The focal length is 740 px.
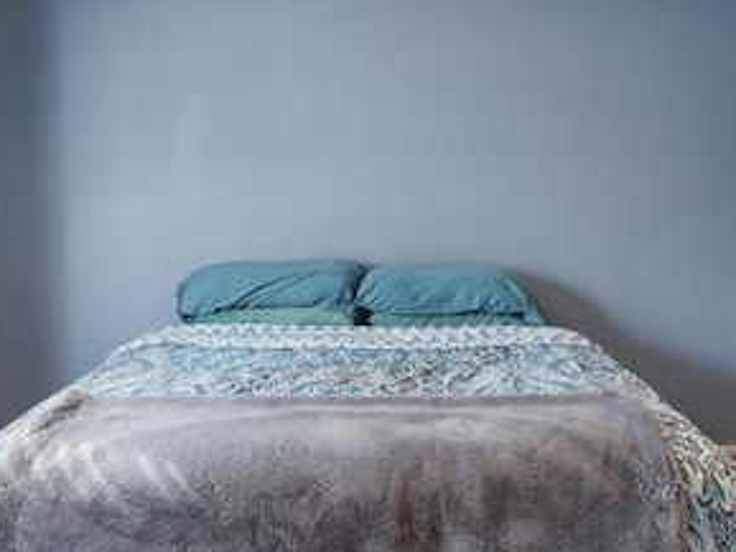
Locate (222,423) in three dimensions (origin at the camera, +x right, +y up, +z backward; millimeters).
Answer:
(-346, -345, -1744)

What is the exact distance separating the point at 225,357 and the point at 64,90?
1.73 m

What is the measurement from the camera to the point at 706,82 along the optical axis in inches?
138

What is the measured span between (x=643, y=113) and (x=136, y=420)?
2753mm

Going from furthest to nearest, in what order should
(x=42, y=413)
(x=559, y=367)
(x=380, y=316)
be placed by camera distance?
(x=380, y=316) → (x=559, y=367) → (x=42, y=413)

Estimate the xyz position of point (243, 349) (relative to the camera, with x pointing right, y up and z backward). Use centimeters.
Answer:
(-46, -26, -266)

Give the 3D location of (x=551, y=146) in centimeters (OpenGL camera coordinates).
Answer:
(85, 61, -350)

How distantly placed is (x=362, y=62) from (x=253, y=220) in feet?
2.97

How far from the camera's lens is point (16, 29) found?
3387 millimetres

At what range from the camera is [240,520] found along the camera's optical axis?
157cm

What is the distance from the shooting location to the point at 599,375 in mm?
2326

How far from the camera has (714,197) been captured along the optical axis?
3.54m

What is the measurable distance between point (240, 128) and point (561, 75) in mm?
1527

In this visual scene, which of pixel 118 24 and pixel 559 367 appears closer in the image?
pixel 559 367

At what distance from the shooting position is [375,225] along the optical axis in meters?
3.50

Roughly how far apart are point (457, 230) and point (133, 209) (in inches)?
60.4

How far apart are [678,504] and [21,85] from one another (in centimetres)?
322

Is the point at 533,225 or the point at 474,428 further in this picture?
the point at 533,225

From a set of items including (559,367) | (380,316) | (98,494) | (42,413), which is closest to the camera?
(98,494)

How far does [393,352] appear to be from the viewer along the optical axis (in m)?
2.65

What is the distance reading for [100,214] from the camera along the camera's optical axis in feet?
11.4

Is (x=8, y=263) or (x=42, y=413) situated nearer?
(x=42, y=413)

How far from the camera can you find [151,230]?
347cm
